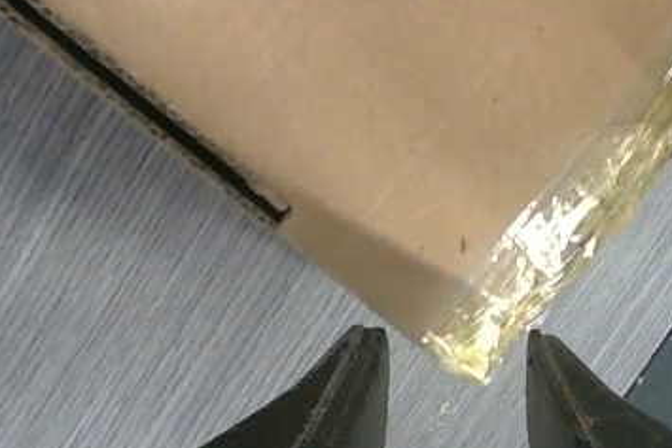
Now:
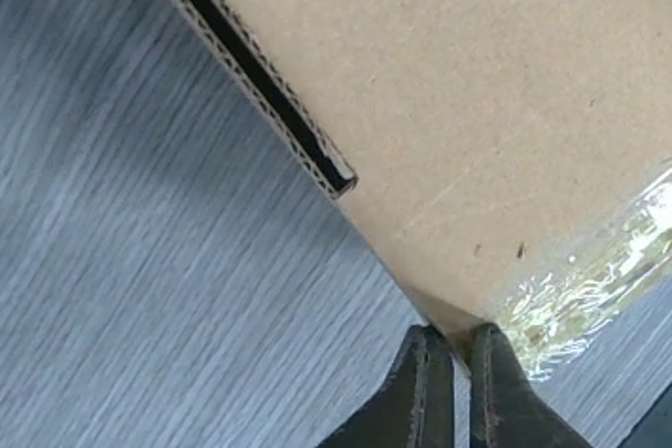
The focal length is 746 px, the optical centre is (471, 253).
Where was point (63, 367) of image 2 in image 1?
[33, 398]
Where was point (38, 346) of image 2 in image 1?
[10, 377]
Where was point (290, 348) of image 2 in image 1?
[253, 377]
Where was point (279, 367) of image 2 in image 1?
[242, 397]
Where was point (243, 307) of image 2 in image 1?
[208, 336]
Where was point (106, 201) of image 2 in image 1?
[82, 233]
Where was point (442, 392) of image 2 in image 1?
on the gripper
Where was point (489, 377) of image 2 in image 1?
on the gripper
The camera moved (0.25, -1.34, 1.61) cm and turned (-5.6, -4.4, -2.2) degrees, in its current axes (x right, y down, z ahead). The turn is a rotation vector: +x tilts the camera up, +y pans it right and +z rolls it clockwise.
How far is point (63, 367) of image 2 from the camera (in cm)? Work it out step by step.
Match in image 1: (33, 398)
Lens distortion: small
Without the rotation = (33, 398) rotated by (5.6, 4.4, 2.2) degrees = (108, 304)
Shift in y = 304 - 367 = -63 px
Pixels from centre = 304 - 253 = 51 px
Depth = (focal length × move down - pixels from centre × move ahead) / shift = (746 × (-1.34) - 51 × 1.61) / (-63) = (-999.64 - 82.11) / (-63) = -1081.75 / (-63) = 17.2 cm
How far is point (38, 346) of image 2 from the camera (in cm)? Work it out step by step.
Match in image 1: (10, 377)
Lens distortion: small
Without the rotation = (10, 377) rotated by (5.6, 4.4, 2.2) degrees = (87, 284)
Shift in y = 284 - 346 = -62 px
Pixels from centre = 284 - 253 = 31 px
Depth = (focal length × move down - pixels from centre × move ahead) / shift = (746 × (-1.34) - 31 × 1.61) / (-62) = (-999.64 - 49.91) / (-62) = -1049.55 / (-62) = 16.9 cm
